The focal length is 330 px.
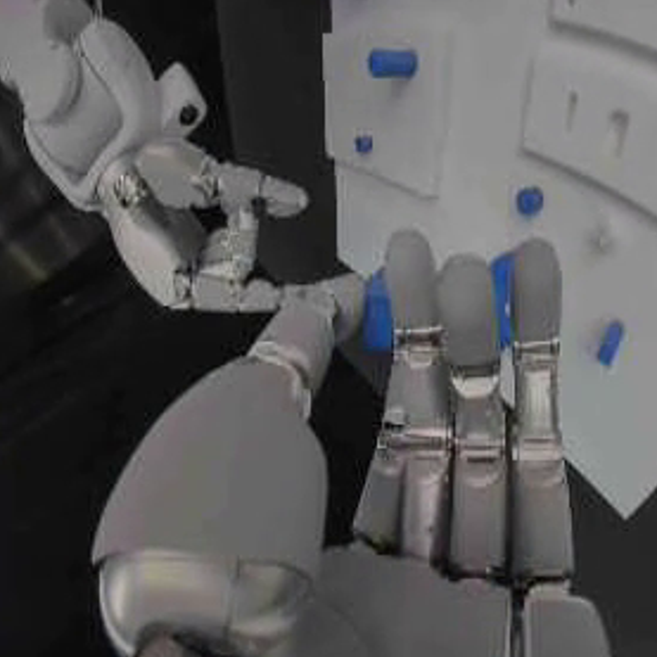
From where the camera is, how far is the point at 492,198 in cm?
19.9

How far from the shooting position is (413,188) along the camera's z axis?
0.240 meters

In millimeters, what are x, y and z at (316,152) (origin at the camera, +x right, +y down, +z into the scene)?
(-14, -162, 356)

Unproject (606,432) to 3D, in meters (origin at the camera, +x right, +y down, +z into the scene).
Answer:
(0.191, 0.053, 0.167)

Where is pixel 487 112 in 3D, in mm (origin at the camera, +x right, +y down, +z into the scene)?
(101, -115, 180)

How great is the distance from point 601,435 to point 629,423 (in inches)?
0.90

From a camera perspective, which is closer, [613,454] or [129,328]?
[613,454]

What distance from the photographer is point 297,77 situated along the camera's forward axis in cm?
33.6

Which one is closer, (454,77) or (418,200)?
(454,77)

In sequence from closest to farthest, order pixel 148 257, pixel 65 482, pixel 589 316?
pixel 589 316 < pixel 148 257 < pixel 65 482

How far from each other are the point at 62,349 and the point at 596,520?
159.1 centimetres

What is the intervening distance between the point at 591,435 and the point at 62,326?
161.3 centimetres

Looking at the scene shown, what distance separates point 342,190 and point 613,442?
0.987ft

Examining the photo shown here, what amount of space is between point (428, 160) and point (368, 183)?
0.082 meters

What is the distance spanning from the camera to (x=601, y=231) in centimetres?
14.3

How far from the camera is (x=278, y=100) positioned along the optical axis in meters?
0.381

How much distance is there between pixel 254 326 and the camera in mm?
1056

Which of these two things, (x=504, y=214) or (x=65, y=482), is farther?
(x=65, y=482)

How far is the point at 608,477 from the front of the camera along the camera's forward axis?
0.555 ft

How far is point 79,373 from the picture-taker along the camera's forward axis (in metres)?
0.976

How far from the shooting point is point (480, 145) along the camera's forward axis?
0.193m

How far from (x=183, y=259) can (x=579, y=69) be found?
270 millimetres

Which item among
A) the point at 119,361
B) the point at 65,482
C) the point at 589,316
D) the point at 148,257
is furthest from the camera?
the point at 119,361
